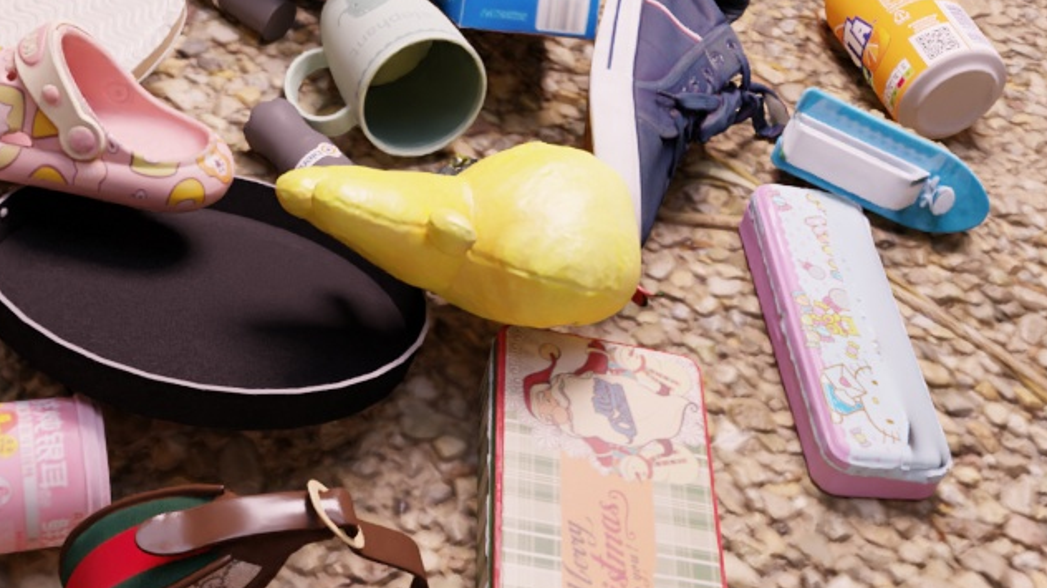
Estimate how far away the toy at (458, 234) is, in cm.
76.9
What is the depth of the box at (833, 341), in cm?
86.5
